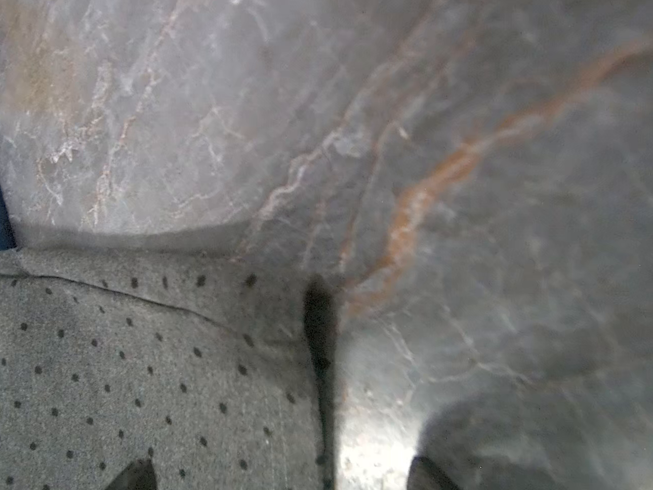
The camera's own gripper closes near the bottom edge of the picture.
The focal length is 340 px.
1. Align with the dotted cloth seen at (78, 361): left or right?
It's left for the dotted cloth seen at (78, 361).
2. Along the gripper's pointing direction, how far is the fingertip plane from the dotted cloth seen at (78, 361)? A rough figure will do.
The dotted cloth seen at (78, 361): 0.06 m.
